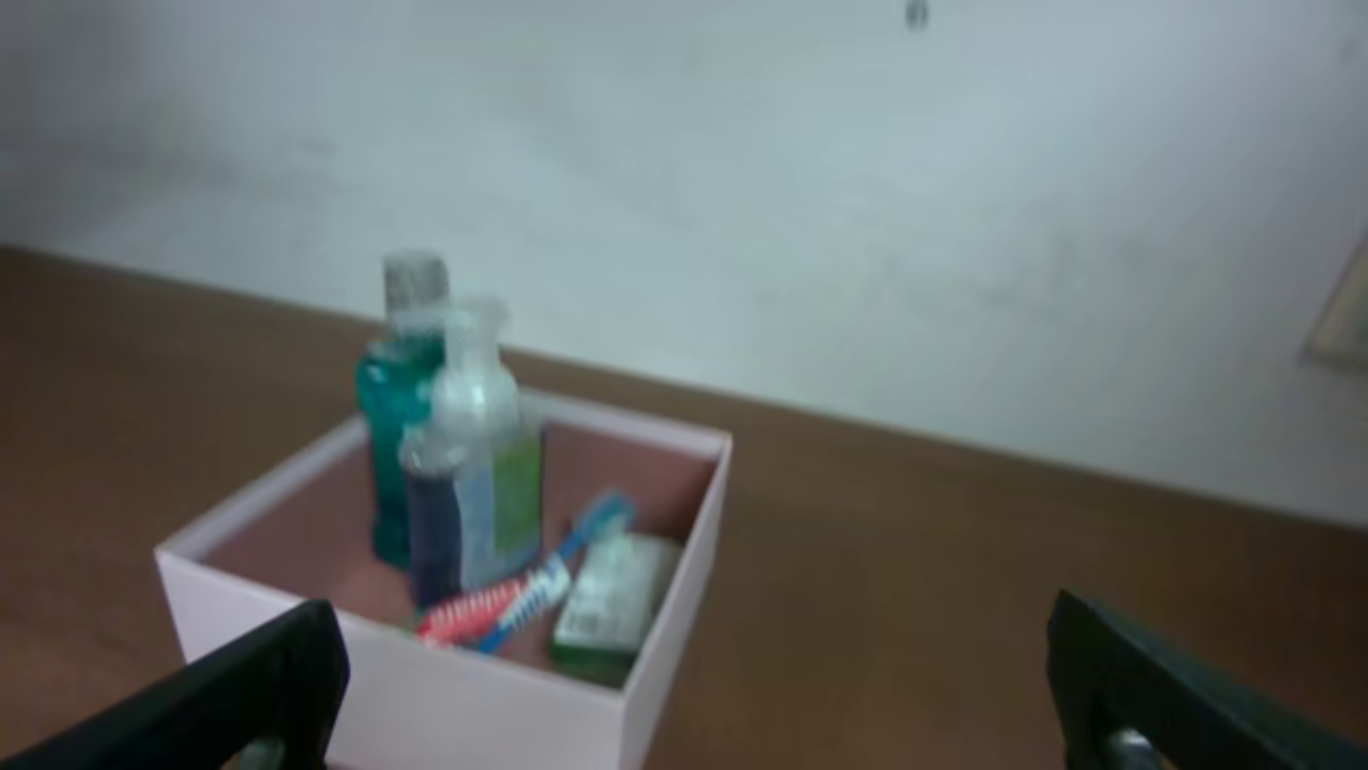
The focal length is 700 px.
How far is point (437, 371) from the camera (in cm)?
36.6
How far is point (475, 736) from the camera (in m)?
0.257
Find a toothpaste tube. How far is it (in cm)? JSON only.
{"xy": [610, 514], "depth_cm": 40.8}
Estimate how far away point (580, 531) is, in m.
0.405
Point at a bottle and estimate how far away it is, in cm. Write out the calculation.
Pixel: (473, 450)
Endpoints: (400, 458), (540, 446)
Size in the image = √((540 - 400)² + (458 - 446)²) = 141 px
Physical size ≈ 7.1 cm
Depth = focal length × physical size / size in the image = 700 × 7.1 / 141 = 35.2 cm
